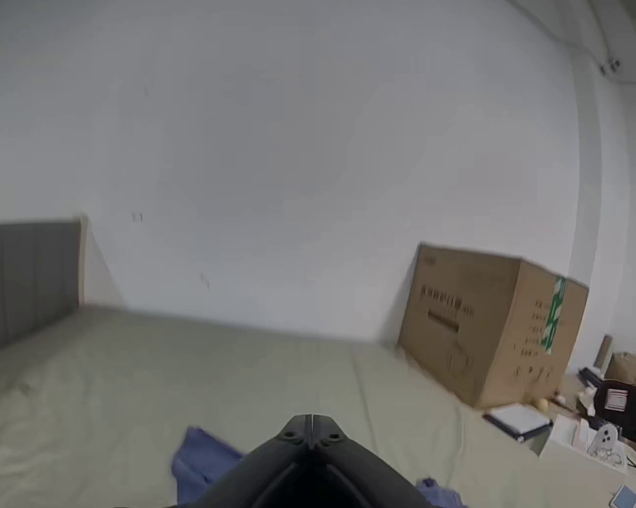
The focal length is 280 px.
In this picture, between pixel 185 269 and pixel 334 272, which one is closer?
pixel 185 269

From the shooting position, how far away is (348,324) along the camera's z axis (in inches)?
49.23

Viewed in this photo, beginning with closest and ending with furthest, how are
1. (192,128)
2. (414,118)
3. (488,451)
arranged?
(488,451)
(192,128)
(414,118)

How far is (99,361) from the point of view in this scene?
0.548 m

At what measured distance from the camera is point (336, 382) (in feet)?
2.470

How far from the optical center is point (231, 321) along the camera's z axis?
42.55 inches

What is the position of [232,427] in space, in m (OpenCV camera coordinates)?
(-0.174, 0.340, 0.468)

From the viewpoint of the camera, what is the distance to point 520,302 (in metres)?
0.693

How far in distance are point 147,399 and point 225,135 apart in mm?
983

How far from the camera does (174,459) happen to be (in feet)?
1.115

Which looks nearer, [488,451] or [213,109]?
[488,451]

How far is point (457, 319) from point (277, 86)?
1.173 m

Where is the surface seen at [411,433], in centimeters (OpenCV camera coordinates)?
(22.3, 41.3, 54.1)

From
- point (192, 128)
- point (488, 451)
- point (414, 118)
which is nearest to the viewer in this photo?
point (488, 451)

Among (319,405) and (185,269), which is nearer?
(319,405)

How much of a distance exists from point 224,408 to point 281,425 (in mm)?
130

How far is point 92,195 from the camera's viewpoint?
95.5cm

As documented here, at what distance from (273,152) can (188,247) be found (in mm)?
515

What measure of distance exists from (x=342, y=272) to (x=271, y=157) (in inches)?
22.48

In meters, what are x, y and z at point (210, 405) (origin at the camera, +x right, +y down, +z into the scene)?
(-0.236, 0.324, 0.520)

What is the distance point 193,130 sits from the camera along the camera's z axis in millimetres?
1026

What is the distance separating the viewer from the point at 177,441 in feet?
1.265

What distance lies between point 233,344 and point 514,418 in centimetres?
94.9
